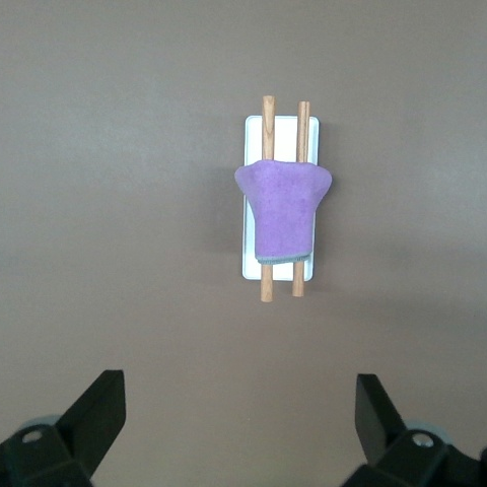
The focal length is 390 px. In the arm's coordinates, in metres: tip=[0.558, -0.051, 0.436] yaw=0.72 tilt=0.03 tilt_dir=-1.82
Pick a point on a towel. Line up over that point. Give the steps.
Towel: at (283, 208)
Going straight down, the gripper lands at: (264, 271)
Gap right in the image ≈ 0.025 m
Gap up in the image ≈ 0.075 m
Image right, in the arm's axes = (cos(yaw), sin(yaw)) = (cos(0.72), sin(0.72)) = (0.752, 0.659)
Image up, in the arm's axes = (-sin(yaw), cos(yaw)) = (-0.659, 0.752)
Move = gap right × image right + gap up × image up = 0.025 × (0.752, 0.659) + 0.075 × (-0.659, 0.752) = (-0.031, 0.073) m
Goal = tip + move = (0.558, -0.051) + (-0.031, 0.073) = (0.527, 0.022) m
Length of the move = √((-0.031)² + 0.073²) = 0.079 m
Lined up already (within 0.02 m)? 0.079 ≥ 0.02, so no
